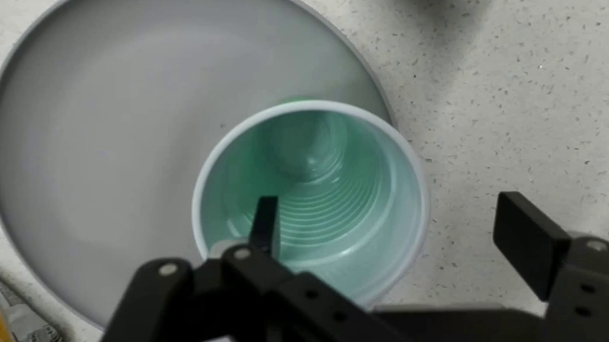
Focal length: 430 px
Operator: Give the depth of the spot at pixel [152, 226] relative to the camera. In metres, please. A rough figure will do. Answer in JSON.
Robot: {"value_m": 0.30}
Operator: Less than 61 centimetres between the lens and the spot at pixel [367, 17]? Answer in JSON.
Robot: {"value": true}
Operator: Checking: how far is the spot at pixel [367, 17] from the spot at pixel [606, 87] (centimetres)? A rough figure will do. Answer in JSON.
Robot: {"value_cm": 16}
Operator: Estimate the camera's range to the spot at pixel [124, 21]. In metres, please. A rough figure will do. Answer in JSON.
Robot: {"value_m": 0.25}
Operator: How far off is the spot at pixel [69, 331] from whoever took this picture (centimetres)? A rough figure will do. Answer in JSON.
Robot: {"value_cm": 33}
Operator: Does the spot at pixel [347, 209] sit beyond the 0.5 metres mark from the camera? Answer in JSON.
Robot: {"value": false}
